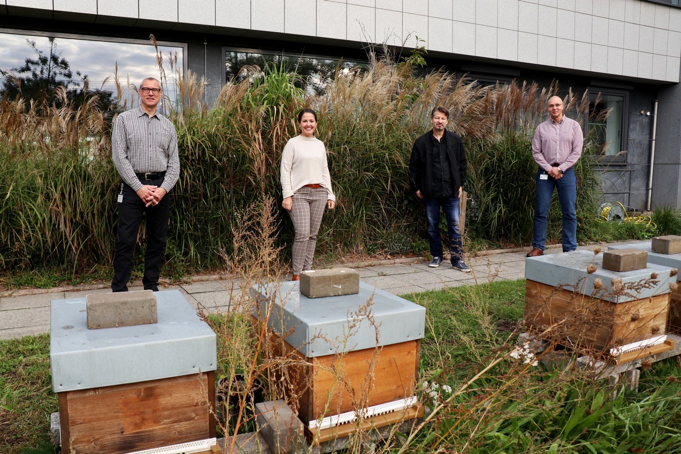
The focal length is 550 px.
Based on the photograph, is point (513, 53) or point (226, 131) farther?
point (513, 53)

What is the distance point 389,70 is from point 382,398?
532 centimetres

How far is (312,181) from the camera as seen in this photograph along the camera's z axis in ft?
16.6

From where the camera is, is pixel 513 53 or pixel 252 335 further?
pixel 513 53

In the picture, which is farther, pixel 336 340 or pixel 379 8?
pixel 379 8

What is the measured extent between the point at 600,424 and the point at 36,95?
7.57 m

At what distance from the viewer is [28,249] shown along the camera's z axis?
16.1ft

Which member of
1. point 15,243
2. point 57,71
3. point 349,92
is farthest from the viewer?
point 57,71

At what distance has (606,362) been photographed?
2.57 meters

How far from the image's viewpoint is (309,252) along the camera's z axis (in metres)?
5.22

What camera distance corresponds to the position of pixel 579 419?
230 centimetres

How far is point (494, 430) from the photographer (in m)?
2.21

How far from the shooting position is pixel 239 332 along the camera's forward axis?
83.1 inches

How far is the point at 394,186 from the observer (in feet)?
21.3

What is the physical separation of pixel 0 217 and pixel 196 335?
3847 mm

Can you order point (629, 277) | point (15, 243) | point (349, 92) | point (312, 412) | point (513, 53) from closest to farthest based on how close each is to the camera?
point (312, 412) → point (629, 277) → point (15, 243) → point (349, 92) → point (513, 53)

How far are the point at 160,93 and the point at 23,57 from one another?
12.9 feet

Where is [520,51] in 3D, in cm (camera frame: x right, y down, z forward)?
(321, -314, 991)

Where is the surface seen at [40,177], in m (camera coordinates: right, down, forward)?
(-2.60, -0.43, 4.79)

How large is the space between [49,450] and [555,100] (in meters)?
5.71

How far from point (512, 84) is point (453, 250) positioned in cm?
285

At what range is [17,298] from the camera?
4621 mm

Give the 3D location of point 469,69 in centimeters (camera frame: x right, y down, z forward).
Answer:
(234, -285, 1003)
